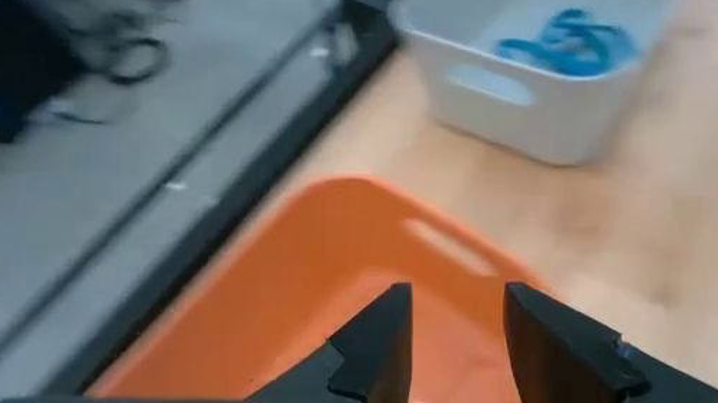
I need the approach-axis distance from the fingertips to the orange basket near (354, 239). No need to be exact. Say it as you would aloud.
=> Fourteen centimetres
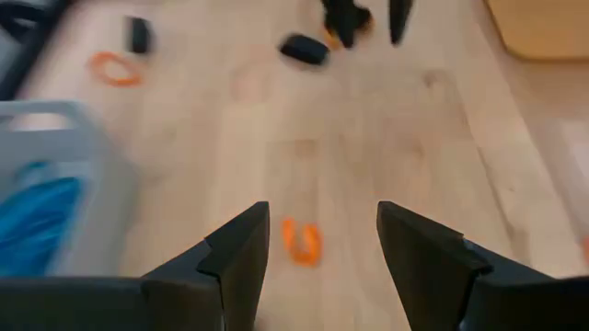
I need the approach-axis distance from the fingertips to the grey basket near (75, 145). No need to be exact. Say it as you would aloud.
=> Sixteen centimetres
